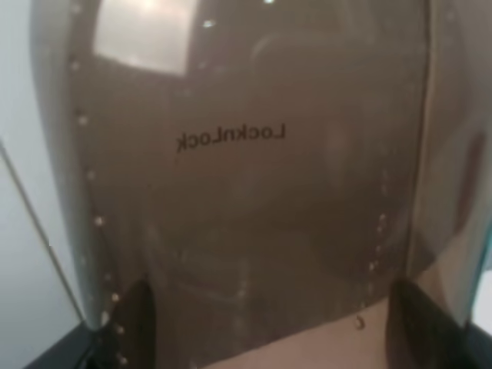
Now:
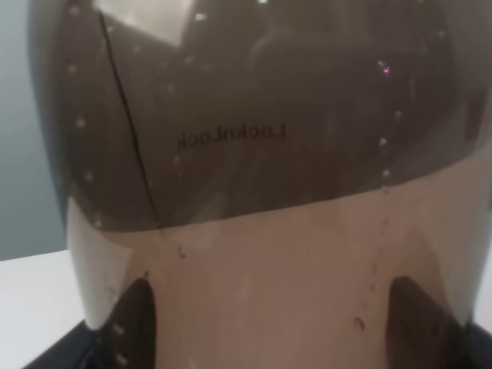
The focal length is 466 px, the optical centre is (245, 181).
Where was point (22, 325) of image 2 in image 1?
out of view
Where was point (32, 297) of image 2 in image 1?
out of view
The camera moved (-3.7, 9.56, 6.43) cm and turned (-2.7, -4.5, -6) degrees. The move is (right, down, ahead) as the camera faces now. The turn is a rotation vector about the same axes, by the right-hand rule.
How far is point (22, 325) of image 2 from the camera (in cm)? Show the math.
In image 1: out of view, so can't triangulate
Depth ≈ 23.3 cm
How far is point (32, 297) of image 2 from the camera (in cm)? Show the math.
In image 1: out of view, so can't triangulate
Depth ≈ 25.0 cm
